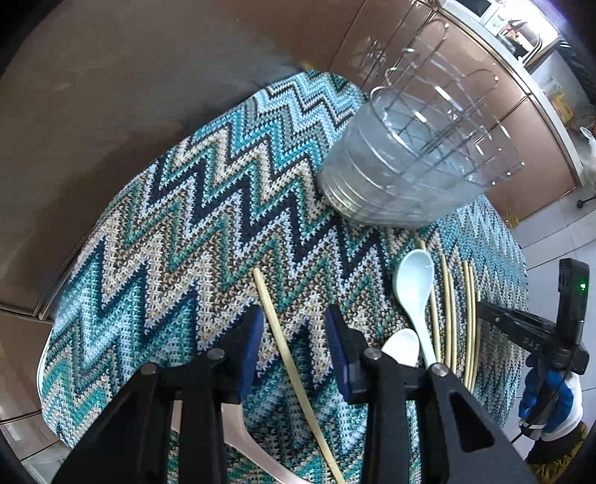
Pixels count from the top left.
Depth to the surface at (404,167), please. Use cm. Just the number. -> 11.9
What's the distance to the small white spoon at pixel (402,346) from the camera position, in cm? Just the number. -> 15.2
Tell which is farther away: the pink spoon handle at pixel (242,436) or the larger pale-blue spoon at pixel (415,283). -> larger pale-blue spoon
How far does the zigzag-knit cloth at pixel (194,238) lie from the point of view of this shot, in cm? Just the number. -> 14.9
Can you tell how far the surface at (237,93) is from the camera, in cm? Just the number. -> 20.6
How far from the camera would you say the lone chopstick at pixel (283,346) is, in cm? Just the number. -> 14.1
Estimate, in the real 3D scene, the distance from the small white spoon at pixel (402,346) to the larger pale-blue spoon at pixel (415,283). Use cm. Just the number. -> 5.5
